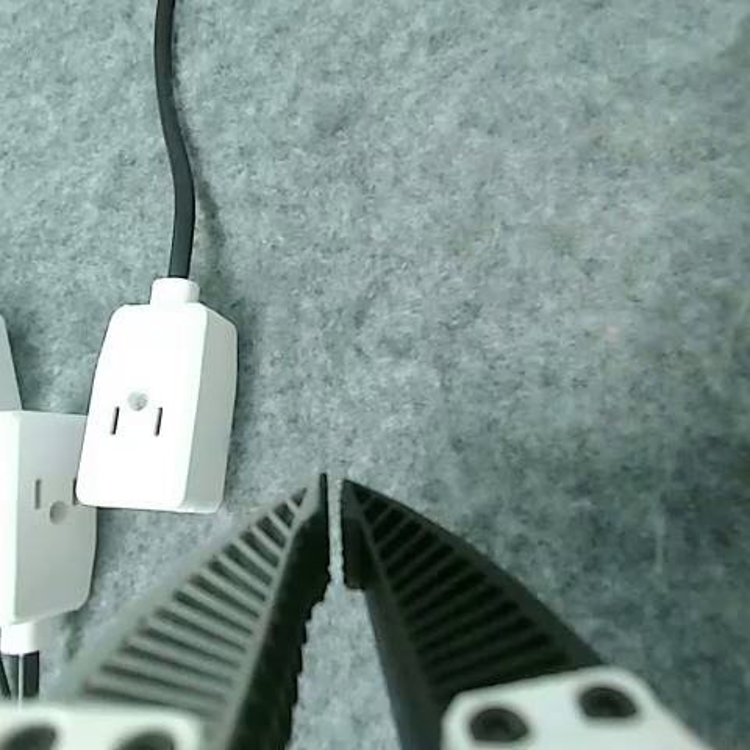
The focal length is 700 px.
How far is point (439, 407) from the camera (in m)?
0.16
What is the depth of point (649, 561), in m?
0.14
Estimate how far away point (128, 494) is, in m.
0.16
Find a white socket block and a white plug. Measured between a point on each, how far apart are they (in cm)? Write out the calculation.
White socket block: at (19, 532), depth ≈ 16.2 cm
White plug: at (155, 452), depth ≈ 16.2 cm
Offset across the image ≈ 3.6 cm
Depth offset = 16.2 - 16.2 = 0.0 cm
Total distance = √(offset across the image² + depth offset²) = √(3.6² + 0.0²) = 3.6 cm
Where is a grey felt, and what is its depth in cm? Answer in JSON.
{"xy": [550, 261], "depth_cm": 16.2}
